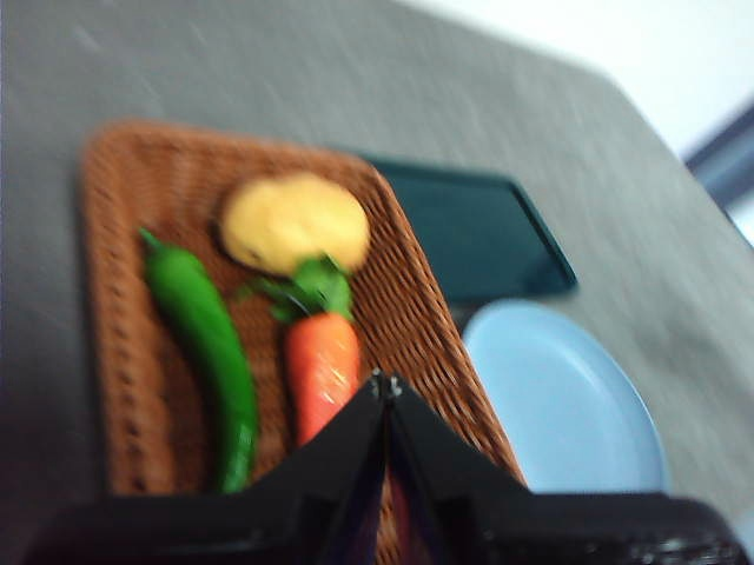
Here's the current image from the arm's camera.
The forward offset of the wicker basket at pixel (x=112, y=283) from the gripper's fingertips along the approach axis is 10.6 centimeters.
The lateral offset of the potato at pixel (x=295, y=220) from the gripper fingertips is 5.2 centimeters to the left.
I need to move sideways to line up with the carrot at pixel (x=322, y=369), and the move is 3.4 centimeters to the left.
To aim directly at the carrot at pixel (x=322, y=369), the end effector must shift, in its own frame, down.
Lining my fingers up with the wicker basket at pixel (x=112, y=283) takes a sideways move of 12.0 centimeters to the left.
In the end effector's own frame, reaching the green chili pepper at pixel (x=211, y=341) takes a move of 8.7 centimeters to the left, 4.9 centimeters down and 12.5 centimeters forward.
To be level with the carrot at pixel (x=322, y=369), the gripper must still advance 13.5 centimeters.
